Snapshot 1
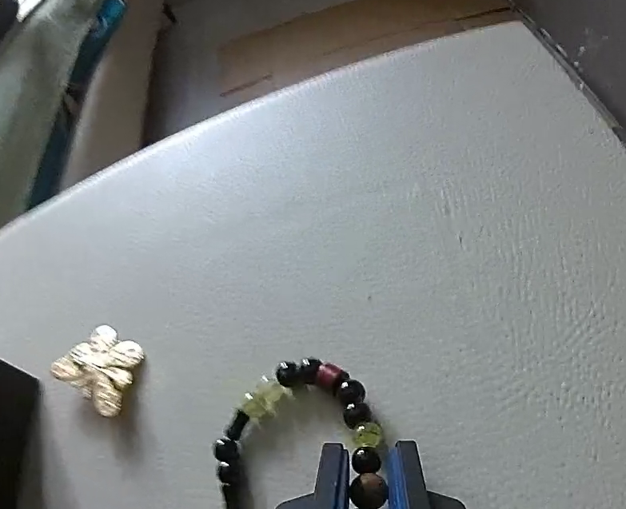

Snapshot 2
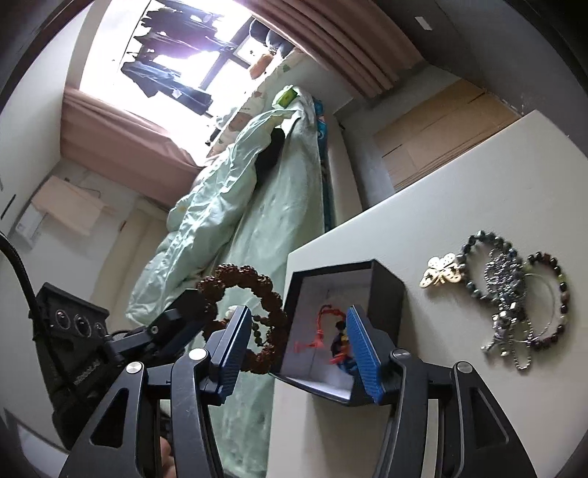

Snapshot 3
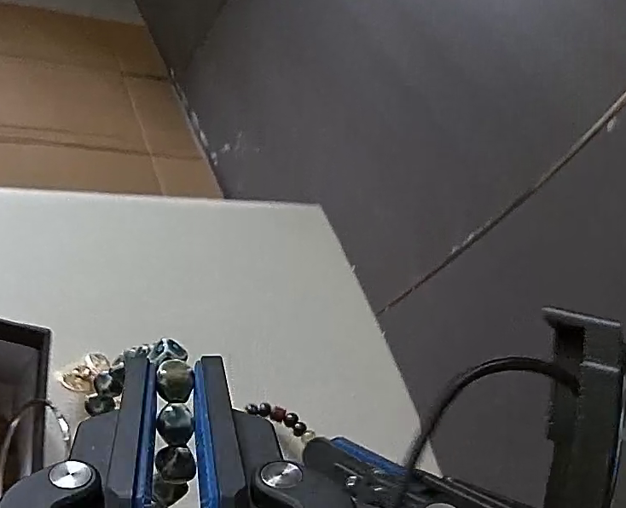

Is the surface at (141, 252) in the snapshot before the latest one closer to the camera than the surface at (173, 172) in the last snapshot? No
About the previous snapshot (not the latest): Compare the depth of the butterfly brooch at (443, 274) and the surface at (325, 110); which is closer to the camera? butterfly brooch at (443, 274)
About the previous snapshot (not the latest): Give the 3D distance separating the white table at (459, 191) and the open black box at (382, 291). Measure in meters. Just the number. 0.131
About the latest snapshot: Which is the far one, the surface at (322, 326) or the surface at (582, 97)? surface at (582, 97)
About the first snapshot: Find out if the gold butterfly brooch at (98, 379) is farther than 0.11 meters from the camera Yes
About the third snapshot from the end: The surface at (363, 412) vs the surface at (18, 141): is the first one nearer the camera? Yes
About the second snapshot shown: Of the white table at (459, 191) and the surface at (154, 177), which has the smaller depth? white table at (459, 191)
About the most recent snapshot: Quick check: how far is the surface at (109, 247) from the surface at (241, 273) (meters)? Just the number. 0.084
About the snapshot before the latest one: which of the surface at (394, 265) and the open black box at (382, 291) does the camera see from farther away surface at (394, 265)
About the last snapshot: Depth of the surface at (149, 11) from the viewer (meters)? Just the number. 1.241
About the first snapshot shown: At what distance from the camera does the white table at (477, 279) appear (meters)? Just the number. 0.144
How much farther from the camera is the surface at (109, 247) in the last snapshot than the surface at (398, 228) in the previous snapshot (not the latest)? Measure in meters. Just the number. 0.044
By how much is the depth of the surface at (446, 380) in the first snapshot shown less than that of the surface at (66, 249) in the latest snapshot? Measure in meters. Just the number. 0.120
